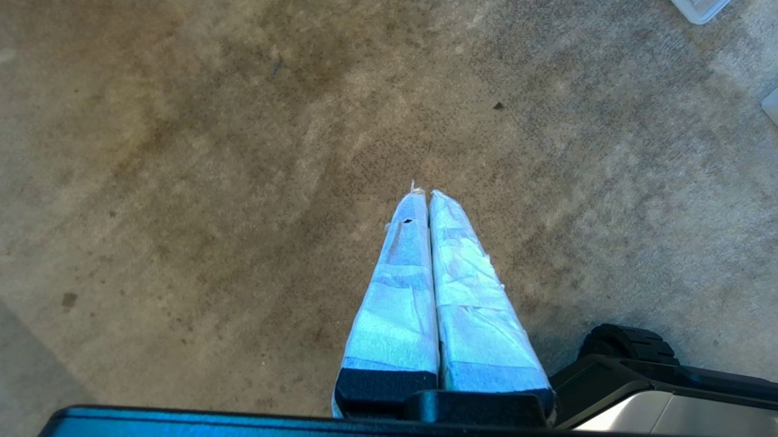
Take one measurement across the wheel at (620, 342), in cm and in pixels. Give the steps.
Real span ≈ 10.9 cm
Edge pixels: (584, 340), (669, 346)
Apparent span = √((669 - 584)² + (346 - 340)²) = 85 px
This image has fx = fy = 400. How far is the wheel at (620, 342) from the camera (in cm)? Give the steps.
Distance = focal length · real span / apparent span = 400 · 10.9 / 85 = 51.3 cm
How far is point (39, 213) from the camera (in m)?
0.561
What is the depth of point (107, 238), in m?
0.565
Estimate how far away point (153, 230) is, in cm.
56.5
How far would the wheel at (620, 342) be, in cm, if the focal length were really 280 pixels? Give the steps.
Distance = focal length · real span / apparent span = 280 · 10.9 / 85 = 35.9 cm
